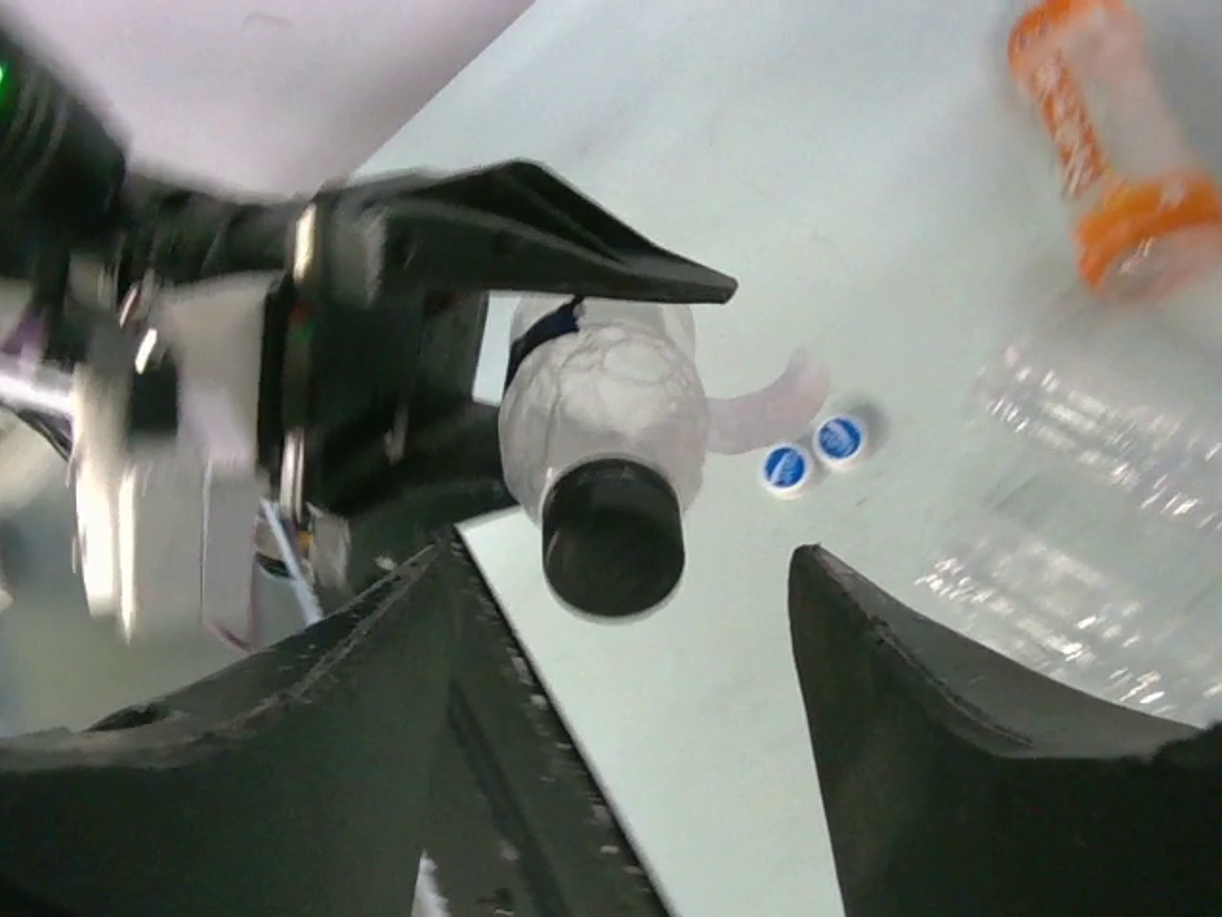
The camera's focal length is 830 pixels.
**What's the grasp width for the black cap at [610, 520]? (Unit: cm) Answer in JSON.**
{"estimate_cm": 2.9}

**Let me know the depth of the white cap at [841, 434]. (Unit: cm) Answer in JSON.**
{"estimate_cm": 46.7}

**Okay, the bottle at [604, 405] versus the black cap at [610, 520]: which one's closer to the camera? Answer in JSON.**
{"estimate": "black cap"}

